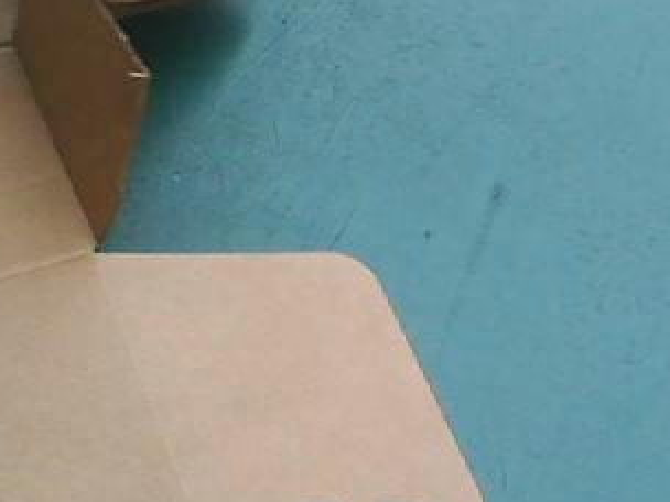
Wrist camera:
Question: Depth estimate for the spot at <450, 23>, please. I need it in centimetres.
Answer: 48.8cm

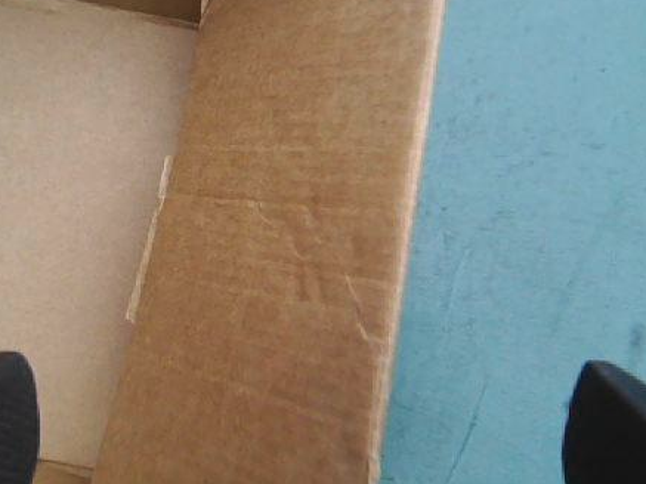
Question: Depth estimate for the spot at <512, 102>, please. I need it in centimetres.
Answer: 29.8cm

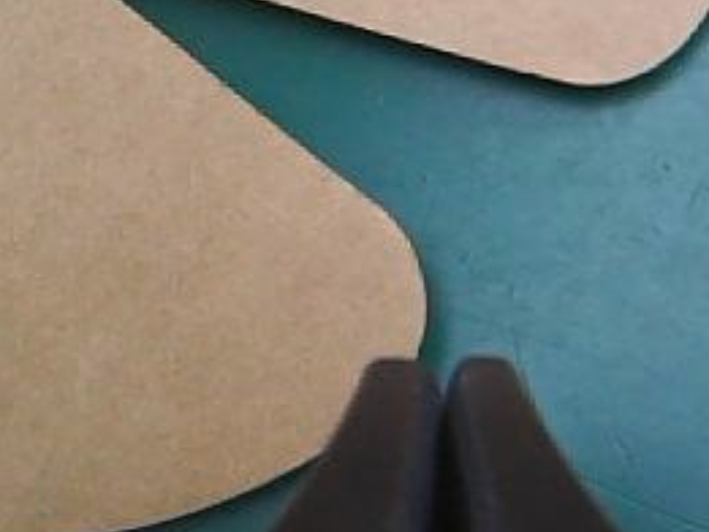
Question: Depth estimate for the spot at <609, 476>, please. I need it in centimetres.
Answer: 20.1cm

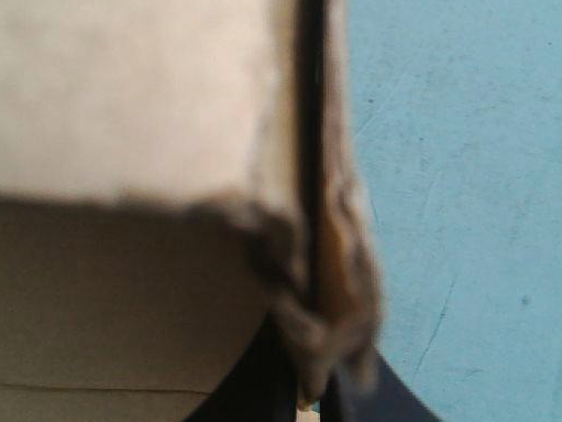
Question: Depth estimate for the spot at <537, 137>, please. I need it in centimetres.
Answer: 25.7cm

